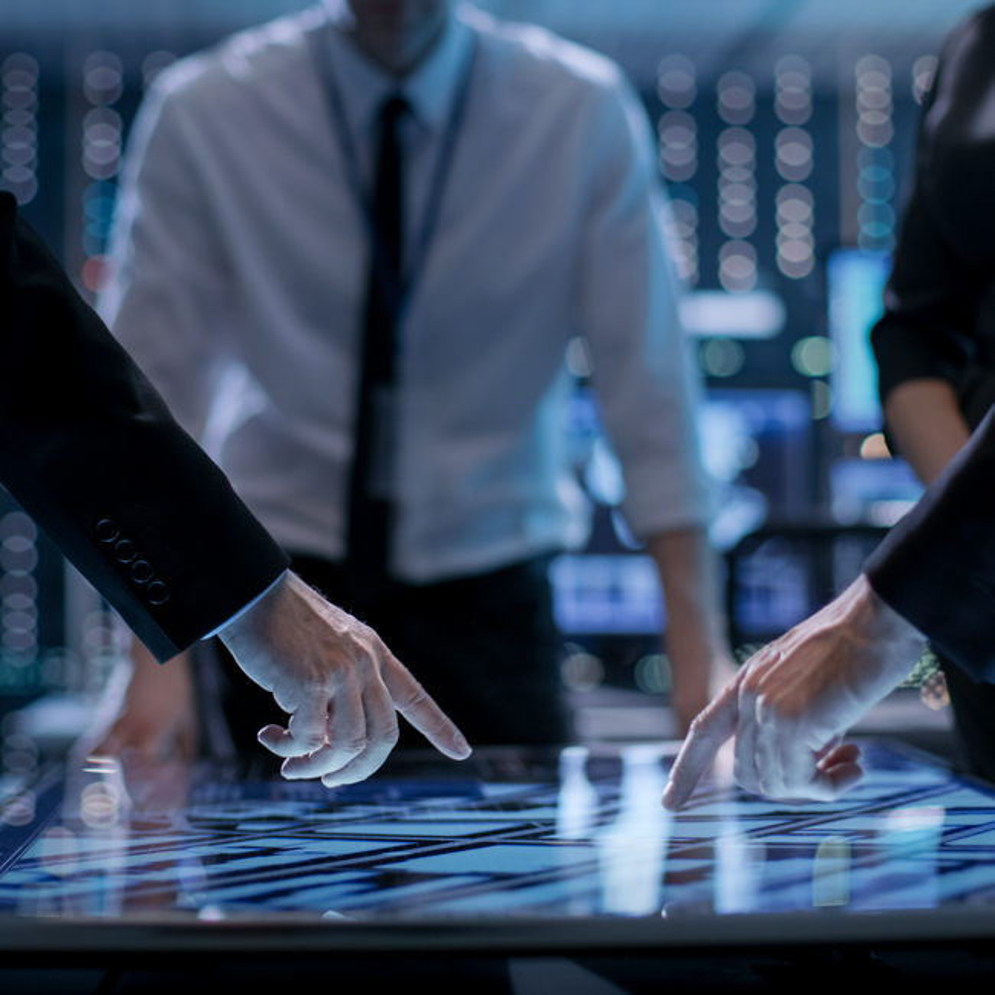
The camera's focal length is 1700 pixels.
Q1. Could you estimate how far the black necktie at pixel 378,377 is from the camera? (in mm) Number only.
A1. 1738

